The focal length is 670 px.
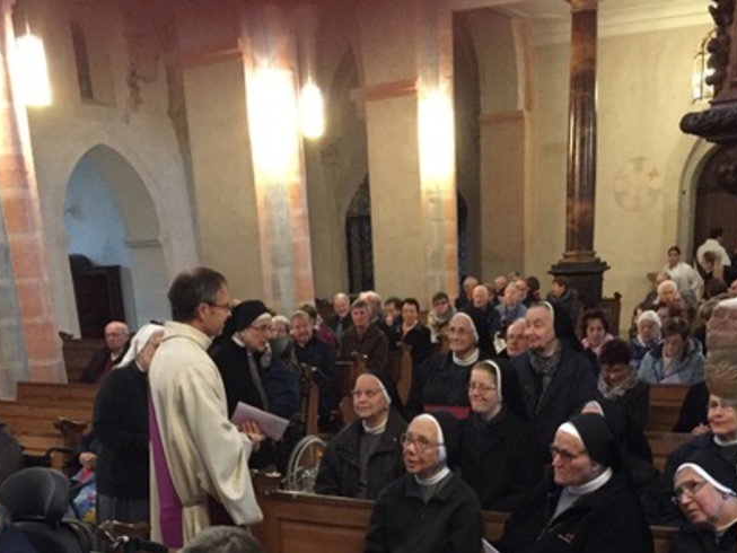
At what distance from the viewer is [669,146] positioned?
13.5 metres

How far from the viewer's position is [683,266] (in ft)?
29.9

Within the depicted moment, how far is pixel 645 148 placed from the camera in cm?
1371

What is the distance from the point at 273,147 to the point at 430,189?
2.66 meters

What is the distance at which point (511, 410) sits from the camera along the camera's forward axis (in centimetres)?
360

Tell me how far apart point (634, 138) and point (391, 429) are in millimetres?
11960

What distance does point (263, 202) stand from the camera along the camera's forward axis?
10063 mm

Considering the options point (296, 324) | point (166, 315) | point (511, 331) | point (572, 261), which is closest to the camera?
point (511, 331)

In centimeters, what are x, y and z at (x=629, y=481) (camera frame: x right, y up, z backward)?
(104, -82, -272)

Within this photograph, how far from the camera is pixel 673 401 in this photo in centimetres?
495

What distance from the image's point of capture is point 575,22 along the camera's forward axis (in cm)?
919

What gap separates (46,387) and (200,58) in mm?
5764

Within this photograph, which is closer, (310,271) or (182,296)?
(182,296)

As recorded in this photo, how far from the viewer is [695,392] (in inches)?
170

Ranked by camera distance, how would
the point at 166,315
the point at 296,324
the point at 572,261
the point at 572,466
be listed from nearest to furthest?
the point at 572,466, the point at 296,324, the point at 572,261, the point at 166,315

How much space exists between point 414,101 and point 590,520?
906 cm

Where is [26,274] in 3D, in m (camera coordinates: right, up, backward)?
(-3.59, 0.02, -7.00)

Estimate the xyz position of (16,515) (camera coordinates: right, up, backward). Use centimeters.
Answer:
(-128, -87, -243)

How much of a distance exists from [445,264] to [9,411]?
22.7 ft

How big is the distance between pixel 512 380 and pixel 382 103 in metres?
8.23

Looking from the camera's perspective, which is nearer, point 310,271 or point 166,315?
point 310,271

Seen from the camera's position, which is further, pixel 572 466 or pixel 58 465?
pixel 58 465

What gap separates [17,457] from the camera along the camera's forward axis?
4073mm
